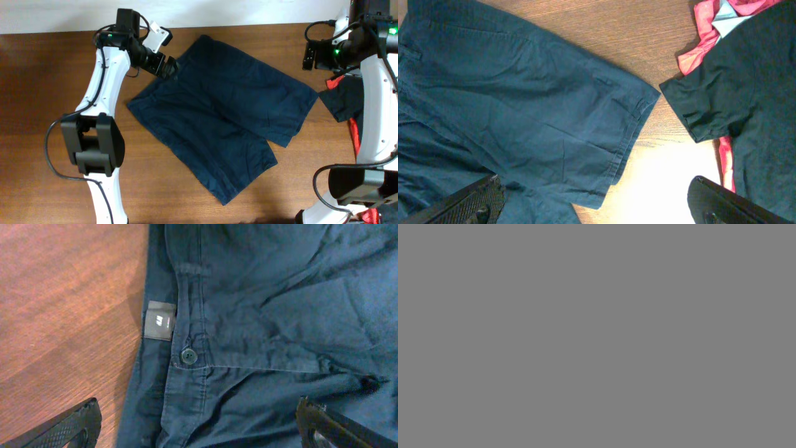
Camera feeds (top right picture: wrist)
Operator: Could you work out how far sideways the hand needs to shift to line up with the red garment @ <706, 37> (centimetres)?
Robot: The off-center distance of the red garment @ <706, 37> from the gripper centerline is 18.9 cm to the right.
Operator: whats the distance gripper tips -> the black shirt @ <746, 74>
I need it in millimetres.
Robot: The straight-line distance between the gripper tips and the black shirt @ <746, 74> is 367 mm.
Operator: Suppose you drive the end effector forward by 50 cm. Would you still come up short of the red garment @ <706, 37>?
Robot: No.
